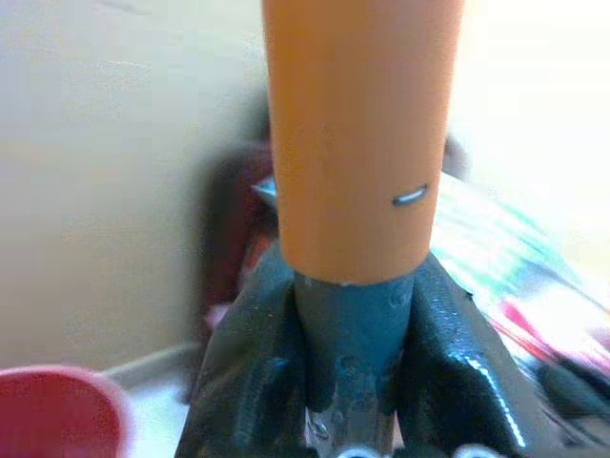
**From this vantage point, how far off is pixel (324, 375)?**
6.8 cm

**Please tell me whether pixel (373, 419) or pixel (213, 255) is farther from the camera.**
pixel (213, 255)

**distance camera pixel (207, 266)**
81.1 cm

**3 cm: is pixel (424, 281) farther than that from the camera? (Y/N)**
Y

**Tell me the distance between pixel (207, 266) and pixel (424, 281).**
78.2 cm

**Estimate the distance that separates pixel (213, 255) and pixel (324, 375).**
75.6 cm

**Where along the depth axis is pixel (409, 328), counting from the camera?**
6.6 cm

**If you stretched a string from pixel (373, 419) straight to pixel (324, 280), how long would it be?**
3.3 cm

